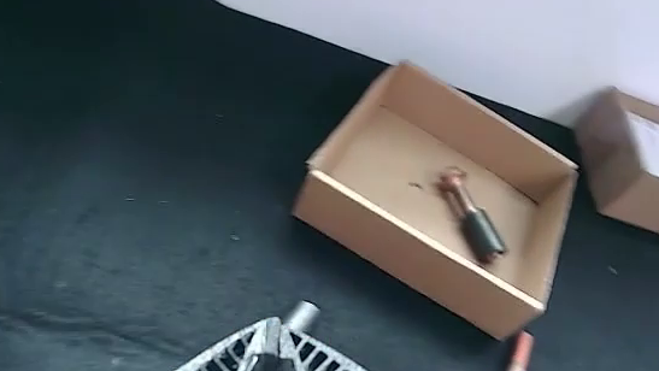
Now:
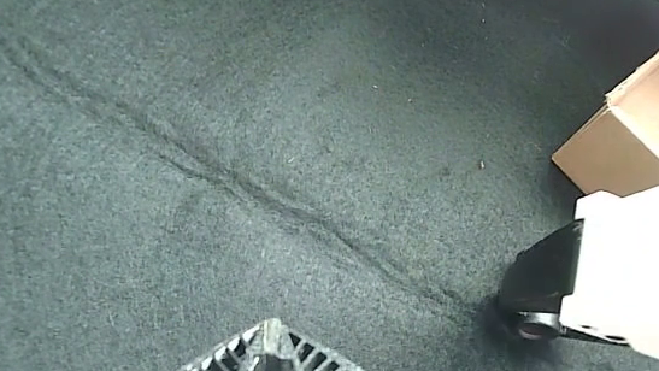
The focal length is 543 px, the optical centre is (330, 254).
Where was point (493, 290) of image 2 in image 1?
hidden
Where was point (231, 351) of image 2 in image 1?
on the gripper
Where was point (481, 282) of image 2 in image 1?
hidden
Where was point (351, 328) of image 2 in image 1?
out of view
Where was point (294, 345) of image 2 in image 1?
on the gripper
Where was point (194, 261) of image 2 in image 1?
out of view
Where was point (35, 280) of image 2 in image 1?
out of view
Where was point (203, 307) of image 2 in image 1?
out of view
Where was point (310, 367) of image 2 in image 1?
on the gripper
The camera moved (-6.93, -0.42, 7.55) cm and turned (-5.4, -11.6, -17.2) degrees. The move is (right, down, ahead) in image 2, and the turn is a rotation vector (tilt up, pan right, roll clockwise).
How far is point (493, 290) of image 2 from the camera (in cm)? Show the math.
Match in image 1: hidden, so can't triangulate
Estimated depth ≈ 29.0 cm
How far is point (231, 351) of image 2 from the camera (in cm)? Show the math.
Match in image 1: it moves with the camera, so can't triangulate
Estimated depth ≈ 12.0 cm
